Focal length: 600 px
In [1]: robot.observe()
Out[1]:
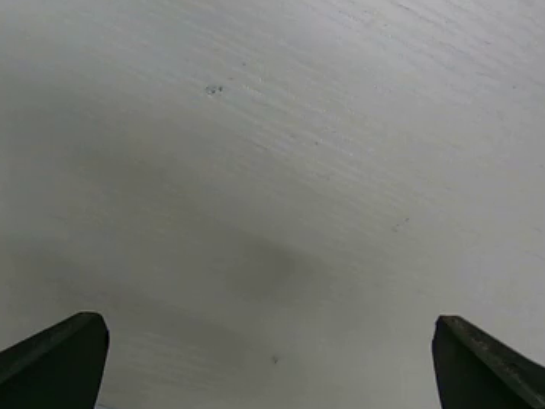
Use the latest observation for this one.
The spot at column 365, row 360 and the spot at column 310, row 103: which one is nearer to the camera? The spot at column 310, row 103.
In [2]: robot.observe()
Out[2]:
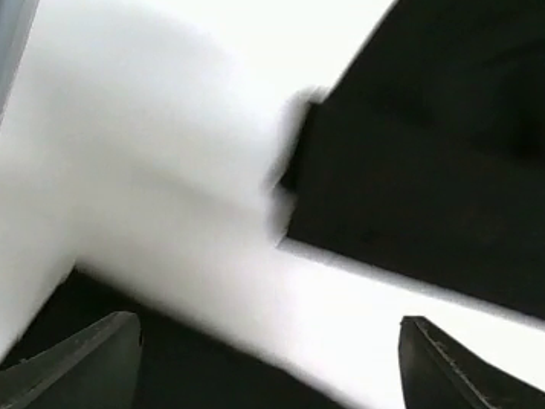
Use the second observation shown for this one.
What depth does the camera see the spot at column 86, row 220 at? Around 234 mm.
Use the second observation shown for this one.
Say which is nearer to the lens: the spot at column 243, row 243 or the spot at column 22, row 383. The spot at column 22, row 383.
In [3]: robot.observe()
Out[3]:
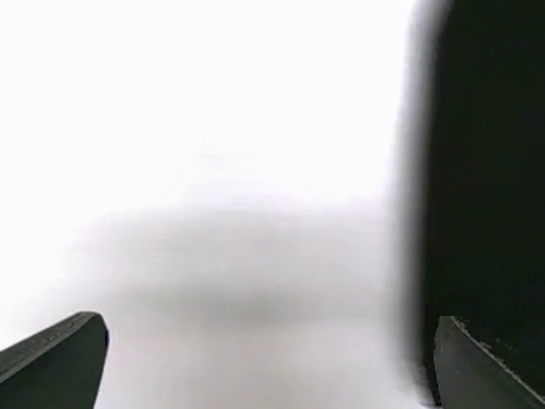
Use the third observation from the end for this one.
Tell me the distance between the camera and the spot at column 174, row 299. Around 220 mm.
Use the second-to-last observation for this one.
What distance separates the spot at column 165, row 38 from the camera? Around 210 mm.
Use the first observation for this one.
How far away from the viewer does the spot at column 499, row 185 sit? Around 208 mm.
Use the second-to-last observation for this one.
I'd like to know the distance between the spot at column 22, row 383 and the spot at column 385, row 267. Around 176 mm.
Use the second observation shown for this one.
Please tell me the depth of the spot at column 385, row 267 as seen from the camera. Around 248 mm.
